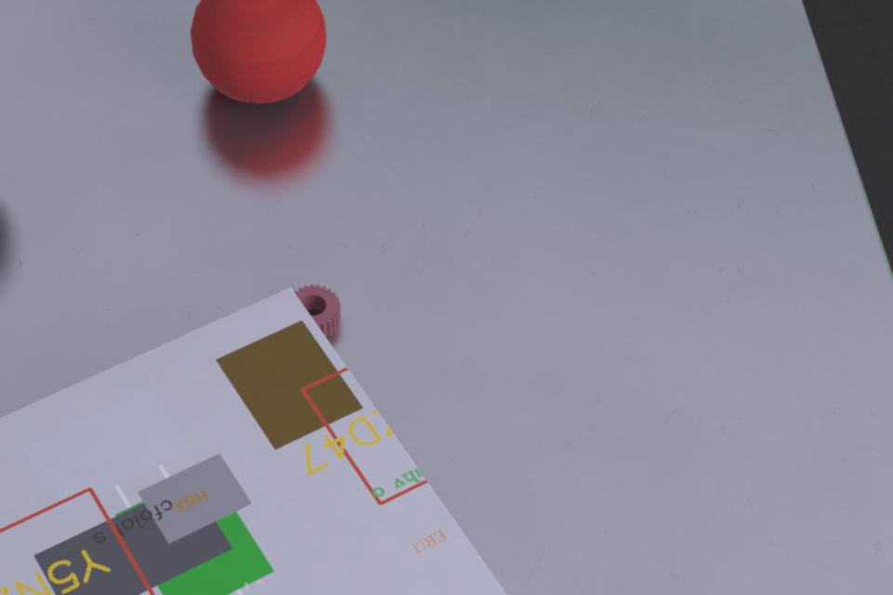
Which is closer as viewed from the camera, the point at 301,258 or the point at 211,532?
the point at 211,532

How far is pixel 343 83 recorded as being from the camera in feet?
3.55

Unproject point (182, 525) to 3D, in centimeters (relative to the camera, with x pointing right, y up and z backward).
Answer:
(-10.2, -8.9, -85.7)

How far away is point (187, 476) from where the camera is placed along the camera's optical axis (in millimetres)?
872

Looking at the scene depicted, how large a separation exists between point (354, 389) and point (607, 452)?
0.400 feet

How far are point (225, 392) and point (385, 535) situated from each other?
95mm

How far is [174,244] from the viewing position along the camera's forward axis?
1.02 m

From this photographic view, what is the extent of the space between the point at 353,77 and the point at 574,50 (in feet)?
0.36

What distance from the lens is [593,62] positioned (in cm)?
109.3

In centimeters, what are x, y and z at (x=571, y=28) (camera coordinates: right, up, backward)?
(6.3, 13.5, -110.8)

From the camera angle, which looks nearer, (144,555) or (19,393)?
(144,555)

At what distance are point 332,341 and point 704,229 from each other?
0.18 m

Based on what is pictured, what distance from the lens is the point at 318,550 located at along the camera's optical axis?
851mm

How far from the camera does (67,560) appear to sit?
847 millimetres

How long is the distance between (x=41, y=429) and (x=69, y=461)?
0.02m

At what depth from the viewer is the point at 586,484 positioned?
3.083 feet

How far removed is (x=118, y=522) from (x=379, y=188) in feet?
0.82

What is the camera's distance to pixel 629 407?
3.165 ft

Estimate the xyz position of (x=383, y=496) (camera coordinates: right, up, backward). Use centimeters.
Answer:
(-2.5, -7.8, -86.7)

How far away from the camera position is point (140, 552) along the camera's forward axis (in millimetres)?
850
